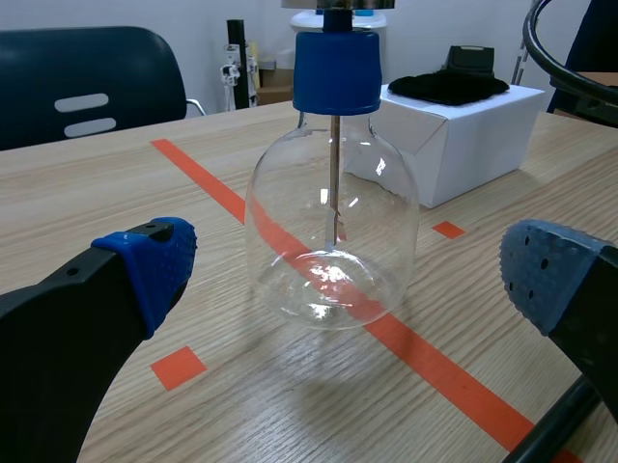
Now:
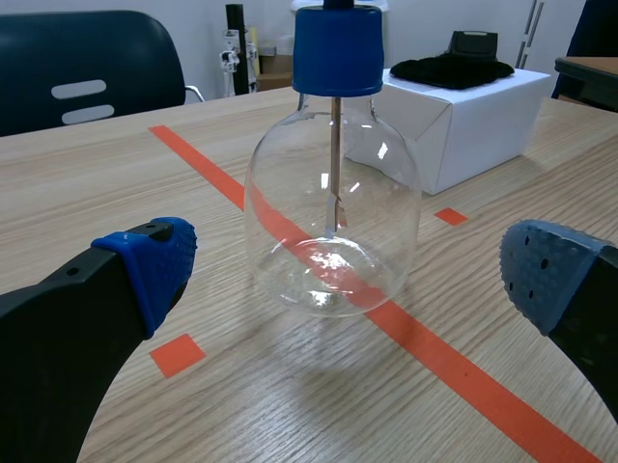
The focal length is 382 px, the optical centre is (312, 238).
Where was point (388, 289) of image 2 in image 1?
[387, 302]
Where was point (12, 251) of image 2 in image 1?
[15, 263]
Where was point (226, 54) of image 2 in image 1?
[227, 68]
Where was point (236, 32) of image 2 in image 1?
[236, 46]
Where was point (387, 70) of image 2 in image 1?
[385, 86]
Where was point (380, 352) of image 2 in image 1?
[379, 365]
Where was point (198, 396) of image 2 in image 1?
[199, 409]
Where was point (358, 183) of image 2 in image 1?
[357, 198]
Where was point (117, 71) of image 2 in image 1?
[119, 85]
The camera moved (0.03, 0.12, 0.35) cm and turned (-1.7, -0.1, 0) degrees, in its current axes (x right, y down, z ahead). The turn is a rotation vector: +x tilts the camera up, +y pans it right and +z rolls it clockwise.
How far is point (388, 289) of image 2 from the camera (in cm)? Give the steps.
Same point in image 1: (387, 302)
Lens distortion: small
Corrected for the turn = (387, 302) rotated by (1.7, 0.1, 0) degrees = (387, 290)
Shift in x = 387 - 388 = -1 px, too small to triangulate
Estimated depth ≈ 19.1 cm
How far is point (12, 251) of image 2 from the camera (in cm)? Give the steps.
Same point in image 1: (15, 263)
Lens distortion: small
Corrected for the turn = (15, 263) rotated by (1.7, 0.1, 0) degrees = (17, 252)
Shift in x = 17 - 12 = 5 px, too small to triangulate
Estimated depth ≈ 24.2 cm
